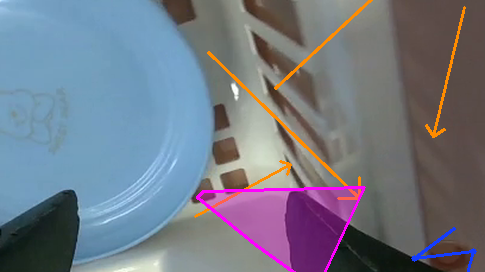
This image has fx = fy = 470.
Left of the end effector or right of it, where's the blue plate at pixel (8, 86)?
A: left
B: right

A: left

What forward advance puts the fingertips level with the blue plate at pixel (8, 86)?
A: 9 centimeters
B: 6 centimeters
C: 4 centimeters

A: 9 centimeters

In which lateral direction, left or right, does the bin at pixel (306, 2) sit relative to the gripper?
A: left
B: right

B: right

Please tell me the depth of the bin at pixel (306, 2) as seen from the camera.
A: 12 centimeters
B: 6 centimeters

A: 12 centimeters

